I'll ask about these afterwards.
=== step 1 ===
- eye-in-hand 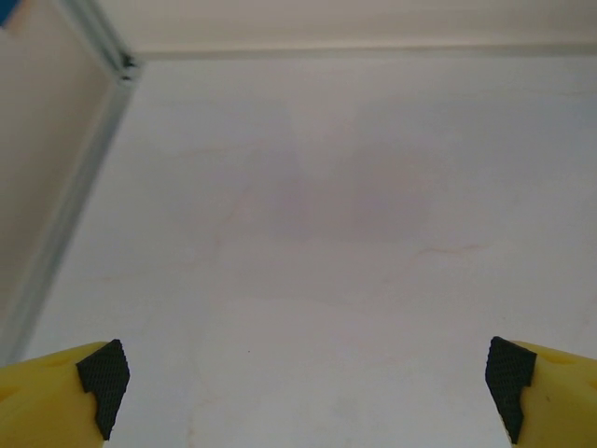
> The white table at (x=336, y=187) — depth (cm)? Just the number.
43.0
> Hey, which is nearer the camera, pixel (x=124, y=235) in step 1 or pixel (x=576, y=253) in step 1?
pixel (x=576, y=253) in step 1
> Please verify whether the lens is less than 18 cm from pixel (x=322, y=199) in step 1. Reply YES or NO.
NO
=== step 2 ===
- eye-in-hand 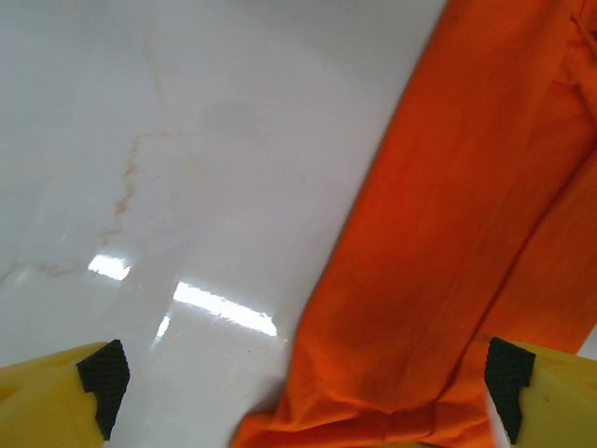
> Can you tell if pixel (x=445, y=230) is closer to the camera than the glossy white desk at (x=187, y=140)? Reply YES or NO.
NO
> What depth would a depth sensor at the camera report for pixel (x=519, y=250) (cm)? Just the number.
26.4
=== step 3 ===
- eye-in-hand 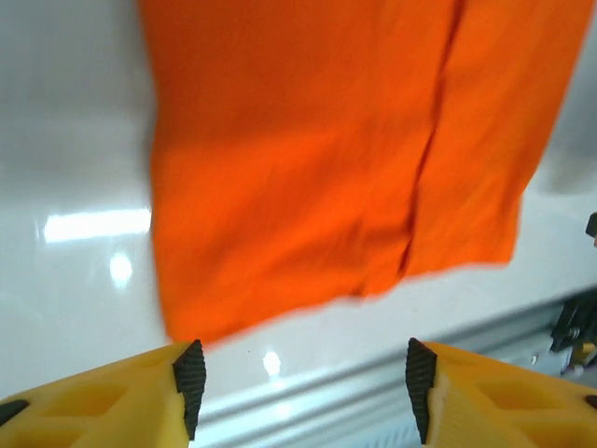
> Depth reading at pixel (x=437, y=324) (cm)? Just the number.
27.4
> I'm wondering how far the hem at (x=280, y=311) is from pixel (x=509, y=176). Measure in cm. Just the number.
16.9
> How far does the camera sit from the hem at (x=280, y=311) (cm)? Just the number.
19.2
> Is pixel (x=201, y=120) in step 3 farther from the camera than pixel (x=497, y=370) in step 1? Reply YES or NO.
YES
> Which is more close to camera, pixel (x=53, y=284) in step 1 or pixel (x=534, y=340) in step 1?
pixel (x=534, y=340) in step 1
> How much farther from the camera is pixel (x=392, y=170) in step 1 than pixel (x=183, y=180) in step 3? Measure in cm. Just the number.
29.1
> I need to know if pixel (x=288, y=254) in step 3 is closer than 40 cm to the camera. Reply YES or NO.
YES
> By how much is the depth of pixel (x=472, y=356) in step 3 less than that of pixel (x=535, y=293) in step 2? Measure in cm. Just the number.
19.8
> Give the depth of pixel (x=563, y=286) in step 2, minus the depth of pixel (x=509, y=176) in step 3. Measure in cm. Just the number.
4.7
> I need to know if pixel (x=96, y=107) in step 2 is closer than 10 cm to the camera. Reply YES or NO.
NO
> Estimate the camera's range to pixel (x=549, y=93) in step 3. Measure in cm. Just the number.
21.7
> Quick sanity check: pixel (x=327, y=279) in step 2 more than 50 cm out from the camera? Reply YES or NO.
NO
